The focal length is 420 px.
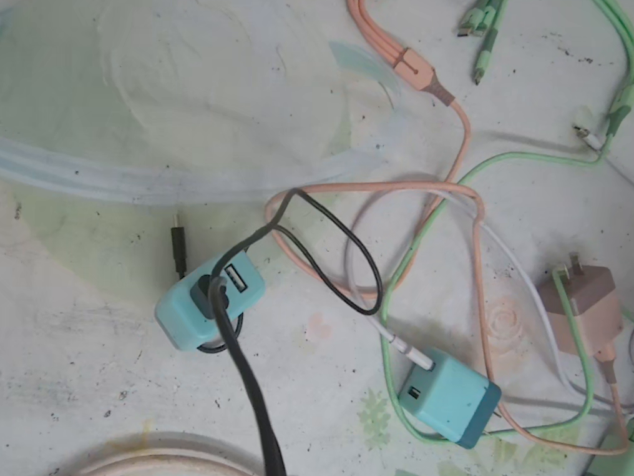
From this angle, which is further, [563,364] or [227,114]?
[563,364]

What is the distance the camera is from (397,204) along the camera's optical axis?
0.914 feet

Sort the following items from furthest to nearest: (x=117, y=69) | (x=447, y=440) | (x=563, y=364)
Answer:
1. (x=563, y=364)
2. (x=447, y=440)
3. (x=117, y=69)

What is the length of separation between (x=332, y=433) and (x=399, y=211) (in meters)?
0.136

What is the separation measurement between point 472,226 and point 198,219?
0.183m

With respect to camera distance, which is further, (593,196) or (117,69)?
(593,196)

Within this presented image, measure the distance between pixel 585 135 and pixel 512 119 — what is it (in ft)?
0.194

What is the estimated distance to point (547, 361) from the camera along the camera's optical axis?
1.025 feet

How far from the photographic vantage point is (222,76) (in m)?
0.245

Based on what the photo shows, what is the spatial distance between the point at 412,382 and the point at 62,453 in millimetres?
200

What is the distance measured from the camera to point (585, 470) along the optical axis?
1.040 ft

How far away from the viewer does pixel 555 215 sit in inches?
12.76

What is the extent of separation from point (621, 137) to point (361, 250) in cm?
23.5

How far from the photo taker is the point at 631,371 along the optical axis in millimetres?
340

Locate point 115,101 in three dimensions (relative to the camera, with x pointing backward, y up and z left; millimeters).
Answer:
(-222, 68, 109)

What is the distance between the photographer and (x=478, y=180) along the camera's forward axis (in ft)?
0.993

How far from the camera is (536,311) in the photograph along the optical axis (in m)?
0.311

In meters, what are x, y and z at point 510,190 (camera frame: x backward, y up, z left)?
(-0.311, 0.030, -0.133)

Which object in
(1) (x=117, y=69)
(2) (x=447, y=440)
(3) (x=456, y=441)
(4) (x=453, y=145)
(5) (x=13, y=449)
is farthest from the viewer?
(4) (x=453, y=145)

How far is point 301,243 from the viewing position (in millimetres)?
253

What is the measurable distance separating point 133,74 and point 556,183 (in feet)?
0.964

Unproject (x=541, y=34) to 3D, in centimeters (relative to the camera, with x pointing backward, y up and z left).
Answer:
(-33.2, 13.6, -16.0)

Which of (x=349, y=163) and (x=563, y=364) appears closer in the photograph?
(x=349, y=163)
